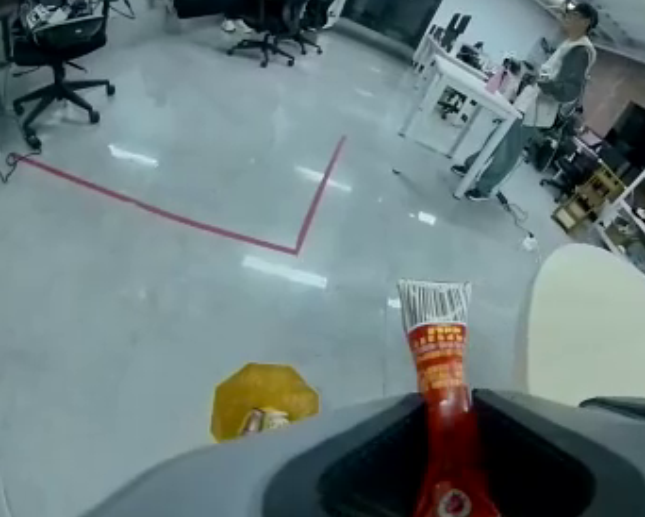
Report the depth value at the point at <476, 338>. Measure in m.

1.110 metres

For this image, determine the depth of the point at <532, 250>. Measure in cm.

172.1 centimetres

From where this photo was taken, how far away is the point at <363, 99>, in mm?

2764 millimetres

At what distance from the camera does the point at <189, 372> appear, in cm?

86.1 centimetres

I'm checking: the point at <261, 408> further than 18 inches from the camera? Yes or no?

Yes

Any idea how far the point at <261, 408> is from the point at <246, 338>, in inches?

9.5 inches

